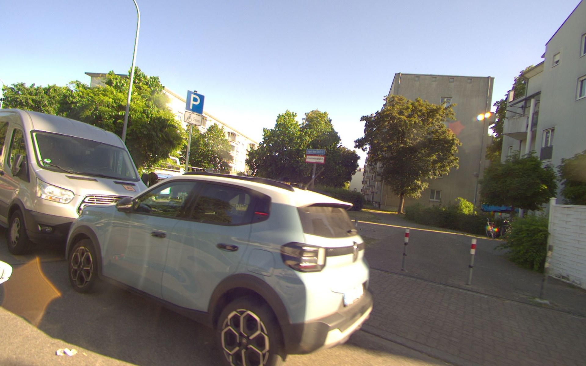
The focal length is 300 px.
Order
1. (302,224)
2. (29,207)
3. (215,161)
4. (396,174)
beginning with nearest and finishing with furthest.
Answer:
1. (302,224)
2. (29,207)
3. (396,174)
4. (215,161)

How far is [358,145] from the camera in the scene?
1357 inches

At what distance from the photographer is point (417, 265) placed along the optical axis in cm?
757

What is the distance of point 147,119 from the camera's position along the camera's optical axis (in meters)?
14.5

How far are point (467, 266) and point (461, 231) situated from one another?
1247 centimetres

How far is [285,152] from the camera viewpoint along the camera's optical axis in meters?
33.5

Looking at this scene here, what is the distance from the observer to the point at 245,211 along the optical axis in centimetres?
280

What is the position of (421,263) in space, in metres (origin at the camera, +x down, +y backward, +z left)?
(1.81, -7.82, -3.31)

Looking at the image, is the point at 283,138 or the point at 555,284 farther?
the point at 283,138

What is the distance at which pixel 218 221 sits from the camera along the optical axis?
10.2 ft

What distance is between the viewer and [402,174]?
3115 cm

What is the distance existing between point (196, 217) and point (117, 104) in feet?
47.0

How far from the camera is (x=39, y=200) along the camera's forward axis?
14.6ft

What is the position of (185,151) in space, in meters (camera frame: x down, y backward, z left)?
(-5.74, -45.58, 16.42)

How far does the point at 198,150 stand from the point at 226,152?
386 centimetres

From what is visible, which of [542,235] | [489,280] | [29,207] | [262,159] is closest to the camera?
[29,207]

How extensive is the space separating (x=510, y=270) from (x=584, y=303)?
2.29 m

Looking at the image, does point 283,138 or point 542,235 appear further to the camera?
point 283,138

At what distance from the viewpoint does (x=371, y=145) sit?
32.0m

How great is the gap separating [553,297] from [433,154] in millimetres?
27429

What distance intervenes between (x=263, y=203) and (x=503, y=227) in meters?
19.1

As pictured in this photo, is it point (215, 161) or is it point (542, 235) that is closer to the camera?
point (542, 235)

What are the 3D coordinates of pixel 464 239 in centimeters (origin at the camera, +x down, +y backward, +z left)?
(227, -1477, -835)
